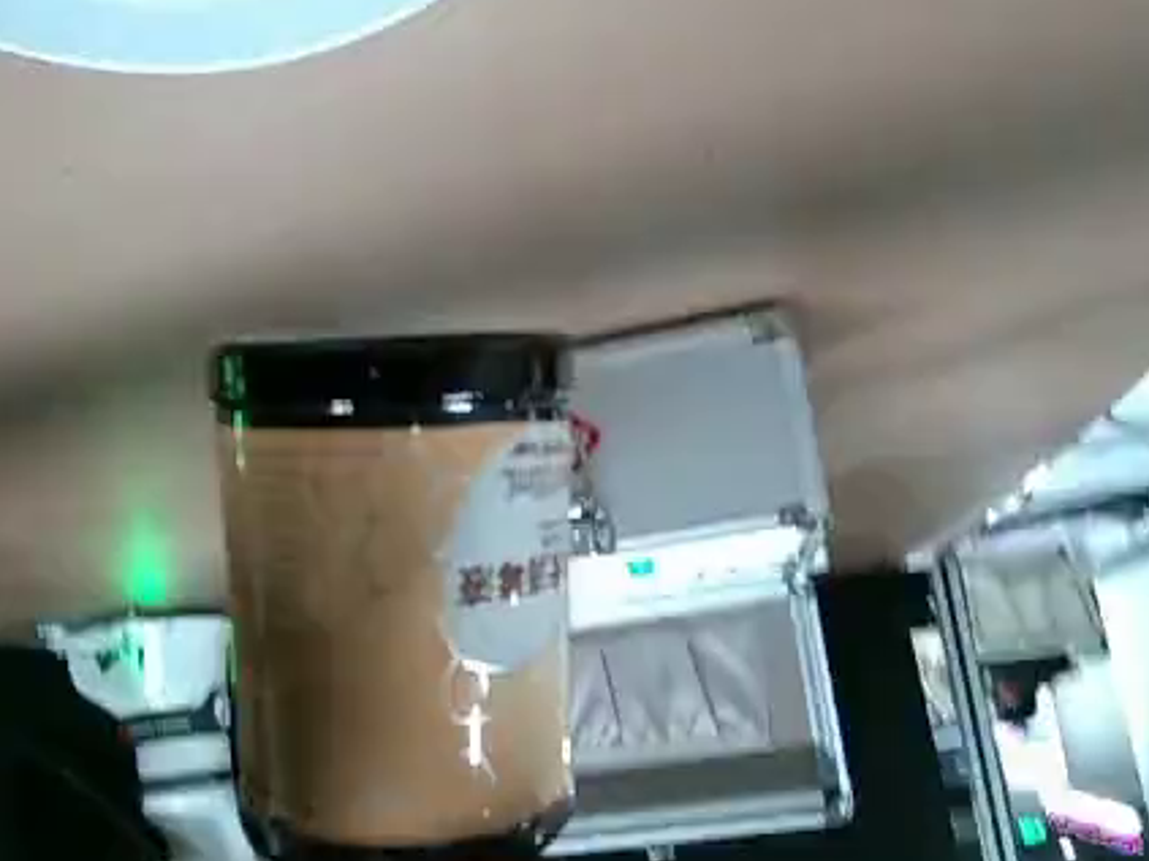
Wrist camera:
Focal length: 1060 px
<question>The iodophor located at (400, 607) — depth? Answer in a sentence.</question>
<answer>Seen from the camera, the iodophor located at (400, 607) lies at a depth of 0.113 metres.</answer>
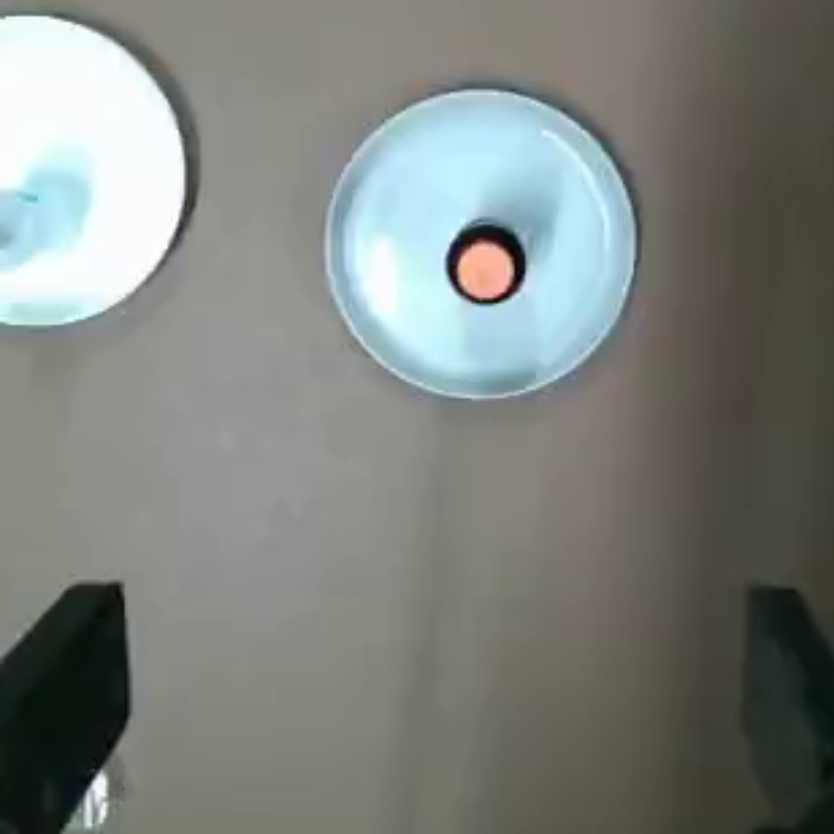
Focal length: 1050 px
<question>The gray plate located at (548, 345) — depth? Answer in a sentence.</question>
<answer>Seen from the camera, the gray plate located at (548, 345) lies at a depth of 0.642 metres.</answer>
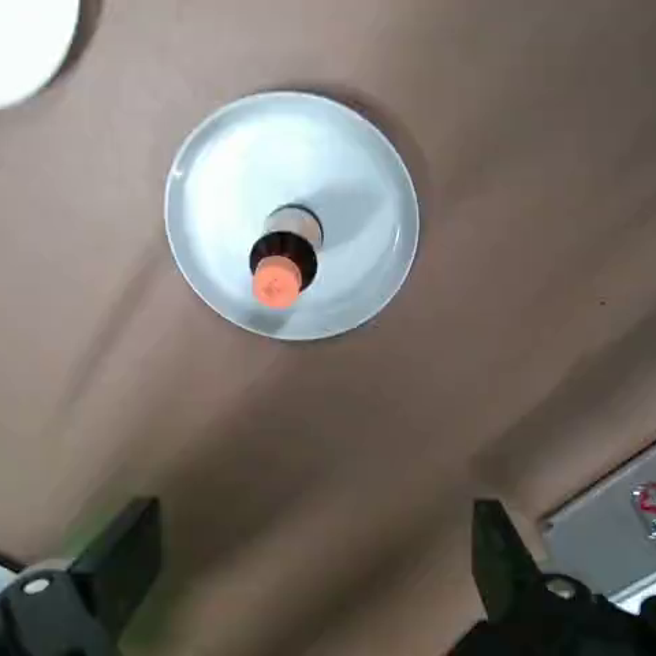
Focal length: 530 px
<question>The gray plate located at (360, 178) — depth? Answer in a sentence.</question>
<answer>Seen from the camera, the gray plate located at (360, 178) lies at a depth of 0.376 metres.</answer>
